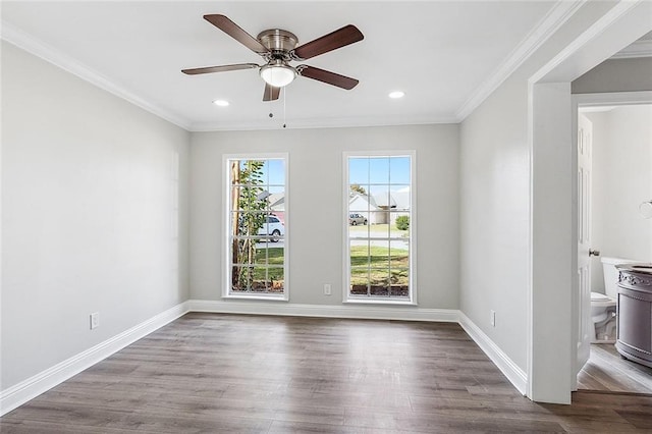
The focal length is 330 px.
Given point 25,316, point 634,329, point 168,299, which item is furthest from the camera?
point 168,299

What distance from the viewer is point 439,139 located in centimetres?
421

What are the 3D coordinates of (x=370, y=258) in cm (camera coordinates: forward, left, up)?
(447, -60, -56)

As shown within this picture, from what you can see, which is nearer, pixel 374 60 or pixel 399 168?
pixel 374 60

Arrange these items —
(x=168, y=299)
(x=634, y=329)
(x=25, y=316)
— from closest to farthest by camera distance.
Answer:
1. (x=25, y=316)
2. (x=634, y=329)
3. (x=168, y=299)

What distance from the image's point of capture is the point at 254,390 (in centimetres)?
251

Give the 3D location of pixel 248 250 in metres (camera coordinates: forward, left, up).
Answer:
(4.73, 1.11, -0.47)

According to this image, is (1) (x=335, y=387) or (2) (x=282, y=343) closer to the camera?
(1) (x=335, y=387)

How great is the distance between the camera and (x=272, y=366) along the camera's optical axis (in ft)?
9.56

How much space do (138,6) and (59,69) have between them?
1201mm

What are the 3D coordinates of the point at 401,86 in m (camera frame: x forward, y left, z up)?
(3.19, -0.73, 1.26)

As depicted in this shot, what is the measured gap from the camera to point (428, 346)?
3350mm

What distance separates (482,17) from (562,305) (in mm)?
1985

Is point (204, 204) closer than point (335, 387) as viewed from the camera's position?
No

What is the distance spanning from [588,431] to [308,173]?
3.54 meters

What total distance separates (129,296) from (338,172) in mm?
2769

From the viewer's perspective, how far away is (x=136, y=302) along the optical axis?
11.6 ft

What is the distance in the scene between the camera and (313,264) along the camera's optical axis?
439 centimetres

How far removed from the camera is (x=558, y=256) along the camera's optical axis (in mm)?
2295

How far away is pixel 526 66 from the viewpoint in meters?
2.46

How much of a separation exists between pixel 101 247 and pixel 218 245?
1603mm

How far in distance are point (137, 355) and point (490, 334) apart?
337cm

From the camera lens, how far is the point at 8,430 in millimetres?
2039
